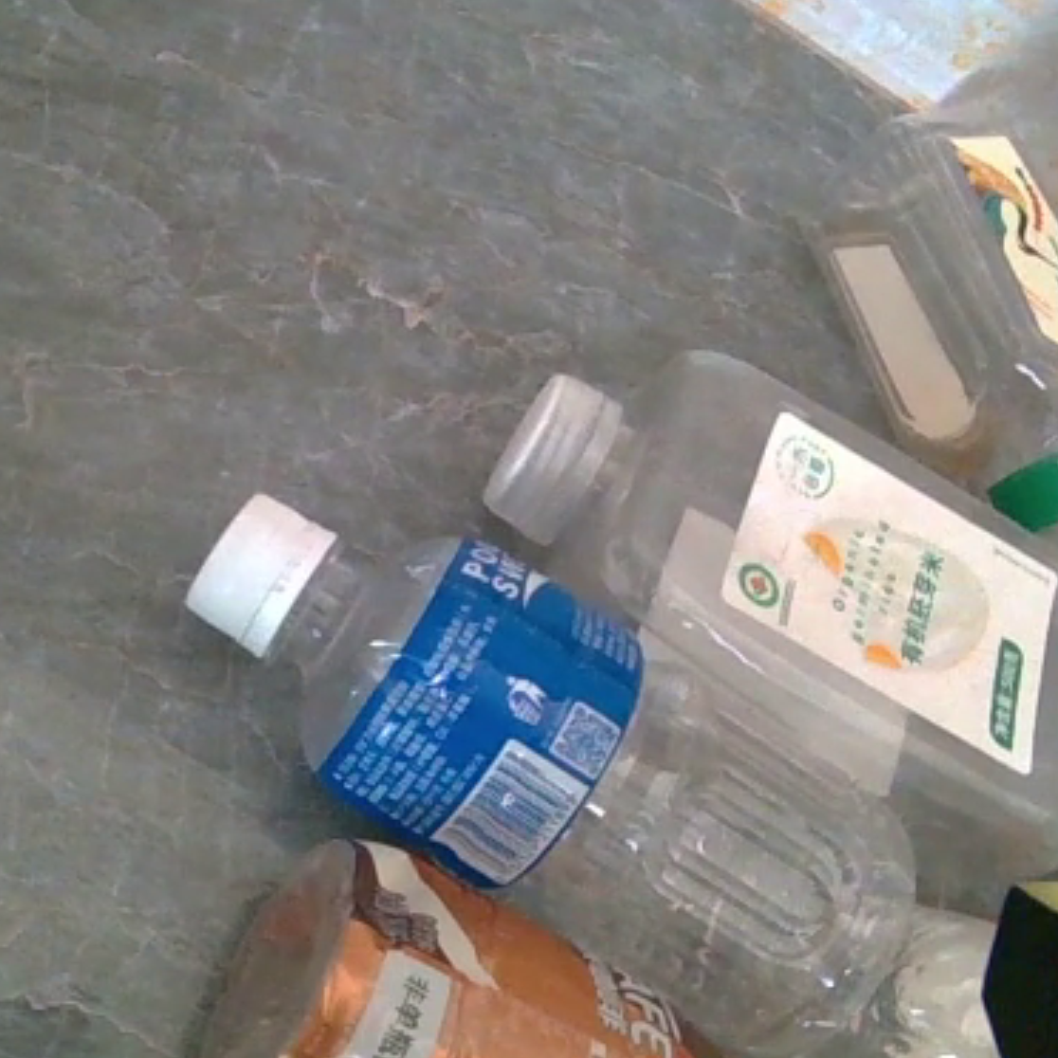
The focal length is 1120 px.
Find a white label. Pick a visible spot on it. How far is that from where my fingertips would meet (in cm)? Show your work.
Where the fingertips would meet: pixel (435, 948), depth ≈ 9.4 cm
White label: pixel (874, 575), depth ≈ 27.2 cm
Ahead = object depth - fingertip depth = 27.2 - 9.4 = 17.8 cm
Right of the fingertips ≈ 10.9 cm
Down from the fingertips ≈ -2.5 cm
Total distance = √(ahead² + right² + down²) = √(17.8² + 10.9² + (-2.5)²) = 21.0 cm
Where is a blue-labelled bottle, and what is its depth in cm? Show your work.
Position in the image: (487, 715)
Edges: (215, 546), (888, 966)
Size in pixels = √((888 - 215)² + (966 - 546)²) = 793 px
Physical size ≈ 16.0 cm
Depth = focal length × physical size / size in pixels = 1120 × 16.0 / 793 = 22.6 cm
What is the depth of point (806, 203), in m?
0.400
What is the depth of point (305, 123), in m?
0.340
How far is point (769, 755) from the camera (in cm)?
23.9
